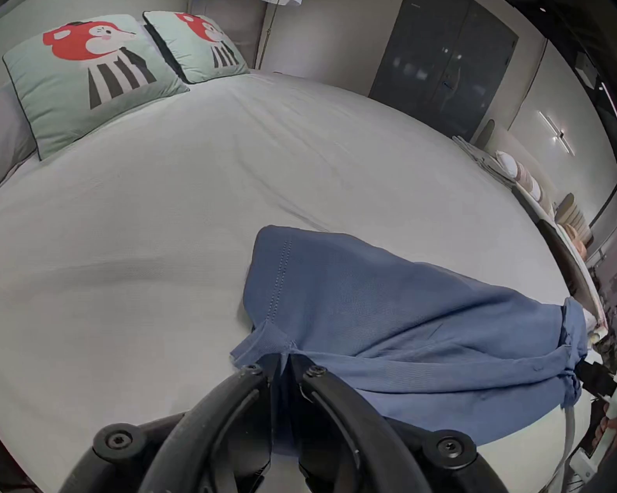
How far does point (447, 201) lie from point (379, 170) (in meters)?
0.137

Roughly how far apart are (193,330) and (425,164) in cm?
51.3

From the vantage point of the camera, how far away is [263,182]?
221mm

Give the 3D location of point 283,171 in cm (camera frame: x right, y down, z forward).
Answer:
(-2.7, -8.7, 24.4)

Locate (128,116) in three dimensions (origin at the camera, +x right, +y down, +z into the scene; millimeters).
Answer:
(-350, -274, 292)

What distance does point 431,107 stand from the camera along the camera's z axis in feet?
6.896

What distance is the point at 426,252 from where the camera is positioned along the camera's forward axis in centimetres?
21.9

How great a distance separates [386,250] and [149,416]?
22.1 centimetres

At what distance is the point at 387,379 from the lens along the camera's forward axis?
0.131 meters

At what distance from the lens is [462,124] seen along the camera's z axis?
2127mm

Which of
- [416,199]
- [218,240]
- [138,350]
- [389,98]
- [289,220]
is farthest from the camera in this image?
[389,98]

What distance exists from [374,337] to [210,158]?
0.250 metres

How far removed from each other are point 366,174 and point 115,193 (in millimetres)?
308

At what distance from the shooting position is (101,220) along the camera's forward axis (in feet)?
0.448

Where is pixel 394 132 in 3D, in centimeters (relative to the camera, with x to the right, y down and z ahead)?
(24.5, -32.2, 54.7)

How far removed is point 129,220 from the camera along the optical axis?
0.146 metres

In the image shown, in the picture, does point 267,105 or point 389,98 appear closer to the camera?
point 267,105

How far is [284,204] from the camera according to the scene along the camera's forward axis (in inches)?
8.07

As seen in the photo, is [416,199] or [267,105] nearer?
[416,199]

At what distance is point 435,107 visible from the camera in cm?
208.7

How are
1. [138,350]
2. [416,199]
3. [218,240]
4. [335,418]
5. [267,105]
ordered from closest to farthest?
[335,418] → [138,350] → [218,240] → [416,199] → [267,105]

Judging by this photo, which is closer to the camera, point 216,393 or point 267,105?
point 216,393

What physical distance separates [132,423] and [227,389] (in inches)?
3.11
